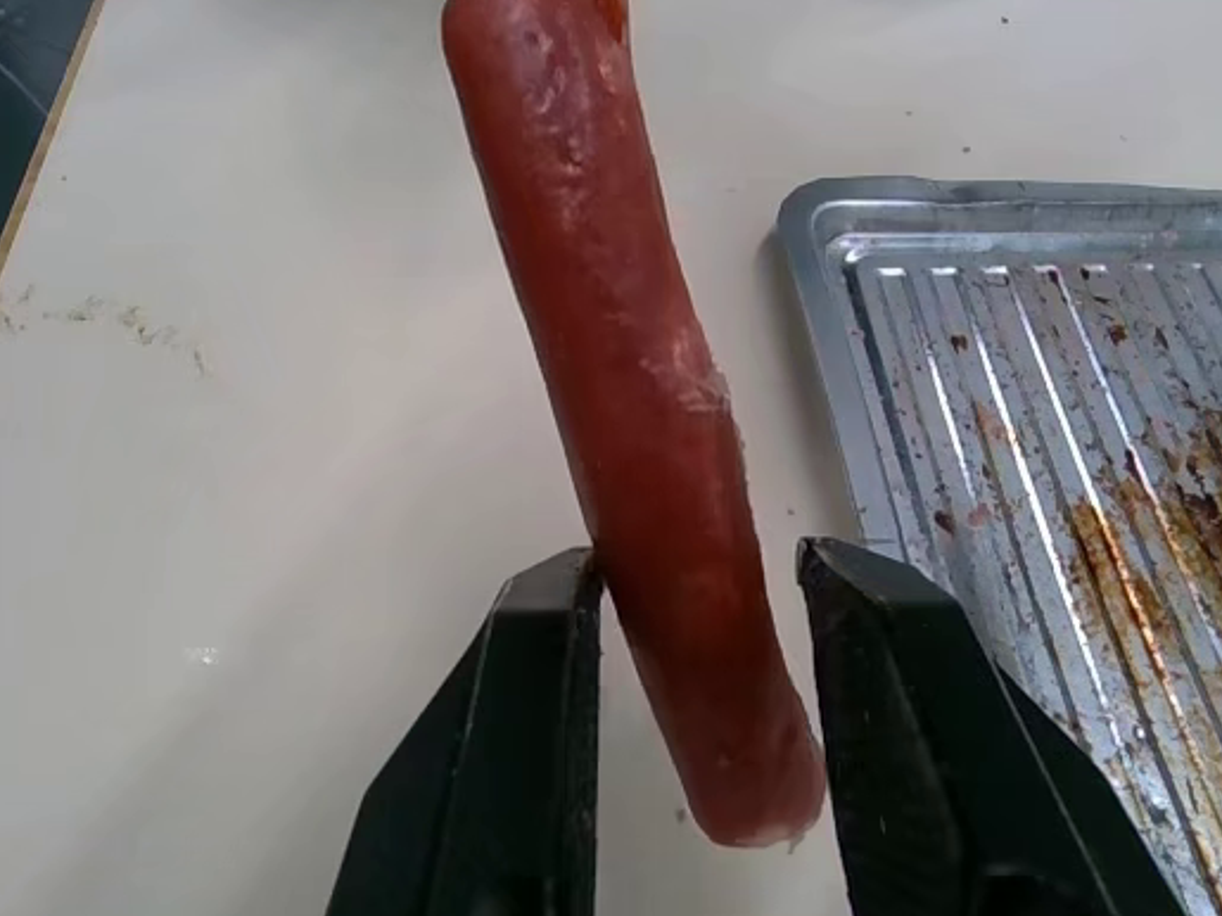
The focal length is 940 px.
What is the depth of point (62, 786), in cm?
14.6
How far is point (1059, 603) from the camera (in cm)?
17.1
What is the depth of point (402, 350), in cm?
19.7
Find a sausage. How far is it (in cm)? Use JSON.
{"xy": [535, 22], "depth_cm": 7.7}
